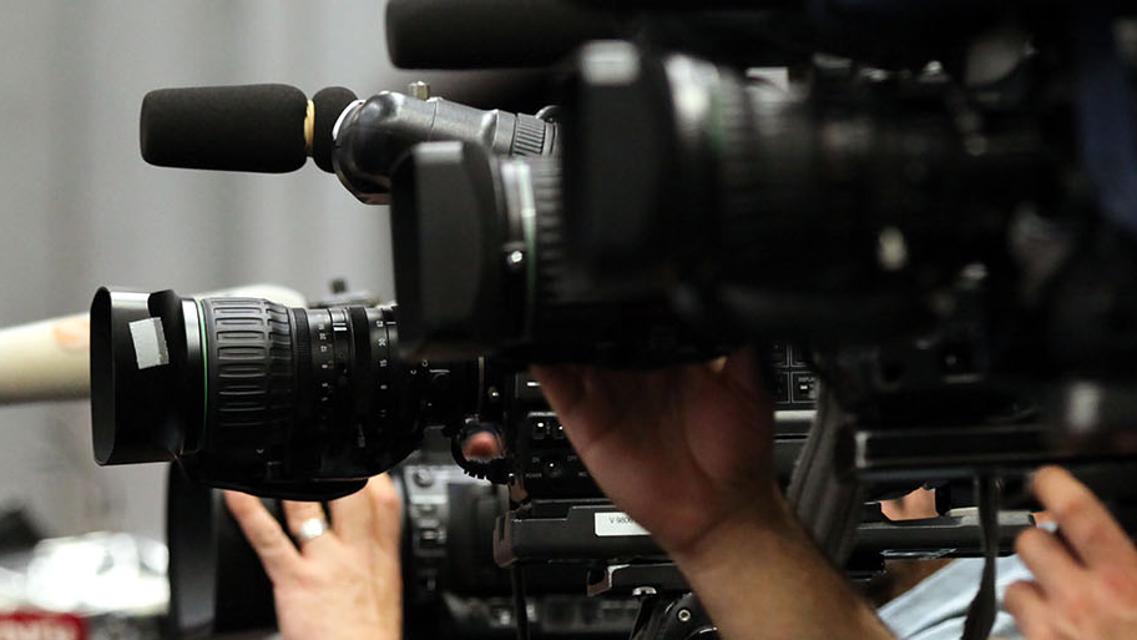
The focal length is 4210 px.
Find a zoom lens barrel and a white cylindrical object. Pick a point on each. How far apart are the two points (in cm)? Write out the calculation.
Zoom lens barrel: at (259, 389), depth ≈ 235.5 cm
White cylindrical object: at (51, 356), depth ≈ 282.7 cm
Gap in the image plane ≈ 15.8 cm
Depth gap = 282.7 - 235.5 = 47.2 cm
Total distance = √(gap in the image plane² + depth gap²) = √(15.8² + 47.2²) = 49.8 cm
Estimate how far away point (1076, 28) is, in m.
1.891
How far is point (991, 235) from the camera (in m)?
1.924
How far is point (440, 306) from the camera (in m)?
2.037
